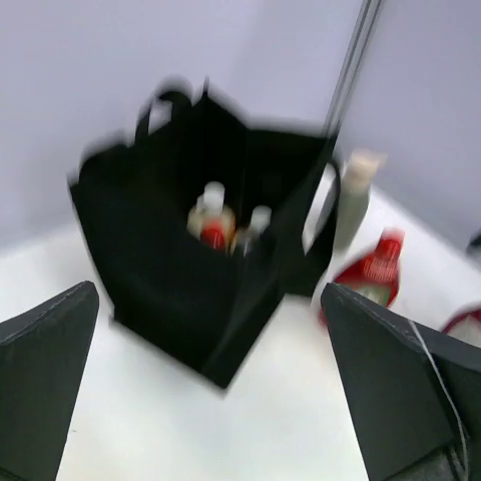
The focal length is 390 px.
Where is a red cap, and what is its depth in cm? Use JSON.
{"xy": [390, 245], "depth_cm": 48.5}
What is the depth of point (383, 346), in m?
0.098
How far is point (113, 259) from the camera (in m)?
0.432
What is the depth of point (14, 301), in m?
0.612
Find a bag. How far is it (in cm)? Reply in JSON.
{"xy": [200, 303], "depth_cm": 41.1}
